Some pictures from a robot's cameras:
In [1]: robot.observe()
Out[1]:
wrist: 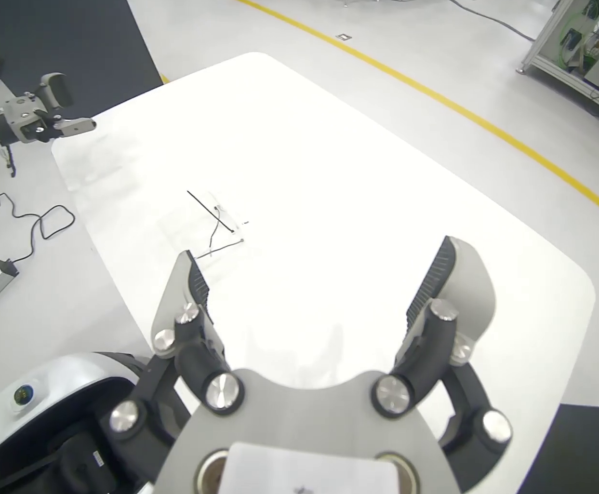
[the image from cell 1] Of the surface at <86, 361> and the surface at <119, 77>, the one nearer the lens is the surface at <86, 361>.
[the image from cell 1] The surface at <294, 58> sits 6.2 ft from the camera.
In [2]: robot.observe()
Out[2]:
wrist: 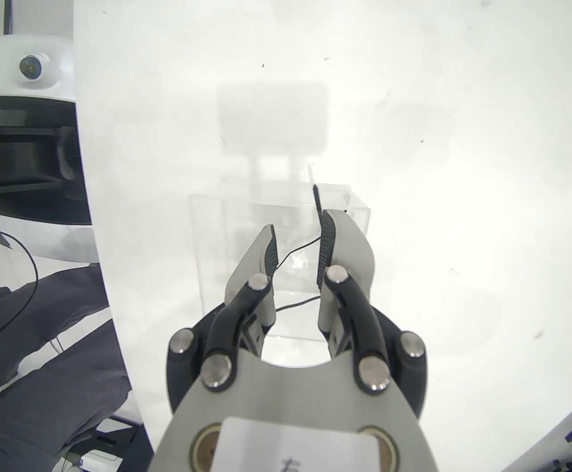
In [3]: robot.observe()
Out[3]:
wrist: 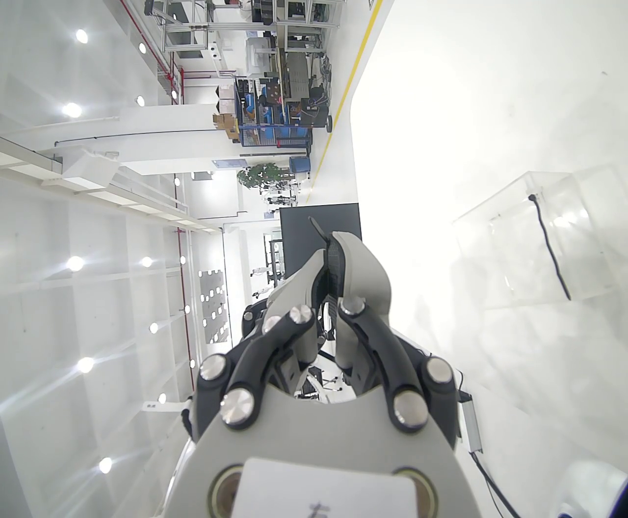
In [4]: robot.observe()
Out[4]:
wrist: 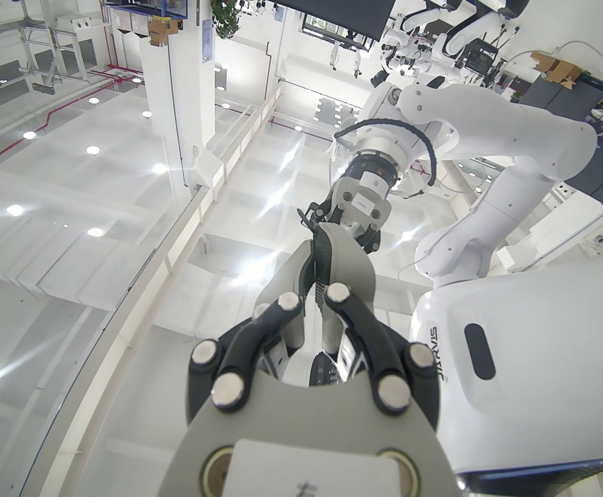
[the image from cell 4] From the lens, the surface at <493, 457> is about 0.8 ft away.
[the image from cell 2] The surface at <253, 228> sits 0.5 ft from the camera.
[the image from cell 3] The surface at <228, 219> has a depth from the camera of 21.2 ft.
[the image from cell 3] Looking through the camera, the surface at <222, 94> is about 12.9 ft away.
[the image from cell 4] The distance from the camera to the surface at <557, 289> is 0.9 ft.
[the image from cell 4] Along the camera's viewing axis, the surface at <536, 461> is 0.7 ft out.
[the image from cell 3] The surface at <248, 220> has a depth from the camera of 21.4 ft.
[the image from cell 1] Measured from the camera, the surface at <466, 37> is 7.3 ft away.
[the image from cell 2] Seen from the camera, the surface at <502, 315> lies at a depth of 0.6 ft.
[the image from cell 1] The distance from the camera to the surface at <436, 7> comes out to 8.5 ft.
